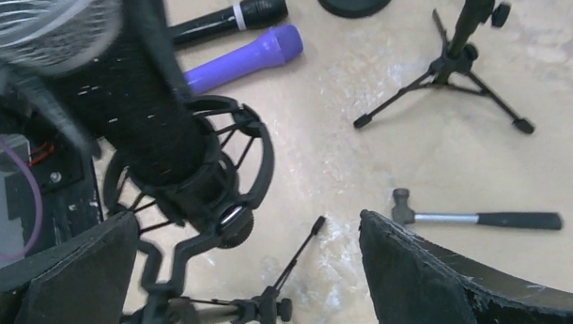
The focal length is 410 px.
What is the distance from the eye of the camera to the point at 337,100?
0.523 metres

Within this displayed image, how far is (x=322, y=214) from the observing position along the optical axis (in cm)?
48.2

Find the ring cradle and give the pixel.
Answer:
[215, 177]

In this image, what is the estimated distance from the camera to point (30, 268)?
0.085m

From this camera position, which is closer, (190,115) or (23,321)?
(23,321)

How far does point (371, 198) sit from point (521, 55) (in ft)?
0.840

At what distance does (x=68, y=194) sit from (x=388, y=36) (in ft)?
1.559

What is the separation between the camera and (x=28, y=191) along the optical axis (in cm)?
53.1

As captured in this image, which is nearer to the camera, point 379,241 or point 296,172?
point 379,241

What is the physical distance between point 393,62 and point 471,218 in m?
0.212

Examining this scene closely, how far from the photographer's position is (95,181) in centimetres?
52.8

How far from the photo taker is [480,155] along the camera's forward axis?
1.581 ft

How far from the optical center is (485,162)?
0.479m

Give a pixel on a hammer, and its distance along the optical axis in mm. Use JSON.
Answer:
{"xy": [476, 219], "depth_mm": 450}

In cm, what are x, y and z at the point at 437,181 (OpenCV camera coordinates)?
(17.0, 2.2, 47.9)

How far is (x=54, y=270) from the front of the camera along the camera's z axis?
0.083 meters

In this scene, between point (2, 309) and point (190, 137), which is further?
point (190, 137)

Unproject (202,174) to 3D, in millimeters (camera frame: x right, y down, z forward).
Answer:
(-41, 6, 195)

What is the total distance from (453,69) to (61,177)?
0.503 metres
